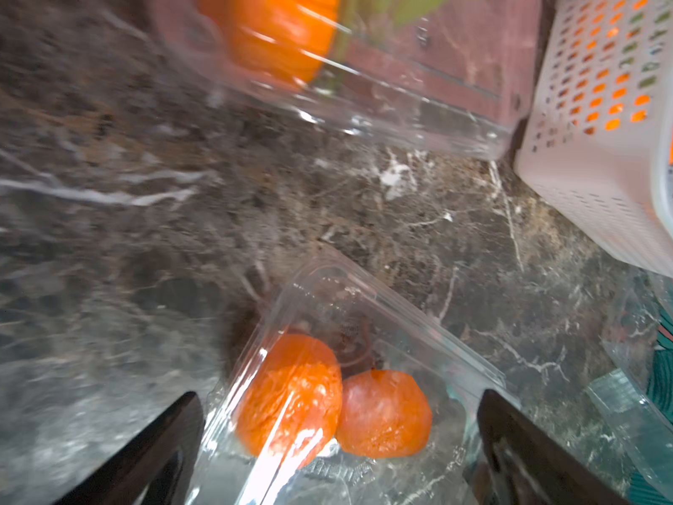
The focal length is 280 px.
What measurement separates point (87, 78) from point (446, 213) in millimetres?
225

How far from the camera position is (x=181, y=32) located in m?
0.129

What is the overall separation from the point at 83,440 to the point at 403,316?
189 millimetres

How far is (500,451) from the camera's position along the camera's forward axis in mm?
85

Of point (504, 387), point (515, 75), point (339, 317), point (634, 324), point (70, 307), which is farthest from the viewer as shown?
point (634, 324)

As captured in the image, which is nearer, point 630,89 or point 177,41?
point 177,41

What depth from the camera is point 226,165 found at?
0.476 ft

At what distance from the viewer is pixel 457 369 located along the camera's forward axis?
256 mm

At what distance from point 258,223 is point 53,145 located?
8.7cm

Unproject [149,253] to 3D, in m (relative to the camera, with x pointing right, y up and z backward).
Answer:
(-0.088, 0.000, -0.134)

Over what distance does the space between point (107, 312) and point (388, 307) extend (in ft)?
0.535

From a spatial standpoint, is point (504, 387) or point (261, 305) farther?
point (504, 387)

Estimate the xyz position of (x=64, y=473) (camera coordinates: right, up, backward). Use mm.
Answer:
(-120, -91, -128)

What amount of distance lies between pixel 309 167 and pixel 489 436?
0.468 ft

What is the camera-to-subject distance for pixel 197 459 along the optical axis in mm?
155

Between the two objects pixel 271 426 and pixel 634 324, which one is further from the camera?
pixel 634 324

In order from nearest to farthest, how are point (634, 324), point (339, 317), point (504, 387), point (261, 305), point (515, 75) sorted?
point (261, 305)
point (339, 317)
point (515, 75)
point (504, 387)
point (634, 324)

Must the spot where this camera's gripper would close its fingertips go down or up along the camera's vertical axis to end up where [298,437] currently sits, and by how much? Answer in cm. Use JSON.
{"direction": "down", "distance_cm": 3.1}

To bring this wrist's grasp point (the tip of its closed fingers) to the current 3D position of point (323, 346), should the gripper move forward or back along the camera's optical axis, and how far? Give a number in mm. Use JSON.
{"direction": "forward", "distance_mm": 58}

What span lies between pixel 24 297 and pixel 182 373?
0.230 ft

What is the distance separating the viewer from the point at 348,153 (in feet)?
0.586

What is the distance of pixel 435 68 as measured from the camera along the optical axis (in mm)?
206

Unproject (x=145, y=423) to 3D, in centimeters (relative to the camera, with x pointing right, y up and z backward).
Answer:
(-9.3, -7.8, -14.1)

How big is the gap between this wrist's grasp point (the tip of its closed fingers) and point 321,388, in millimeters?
44

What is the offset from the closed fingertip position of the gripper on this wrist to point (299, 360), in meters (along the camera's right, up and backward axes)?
(-0.019, -0.001, -0.042)

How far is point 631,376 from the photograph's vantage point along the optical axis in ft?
1.614

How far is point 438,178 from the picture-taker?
8.63 inches
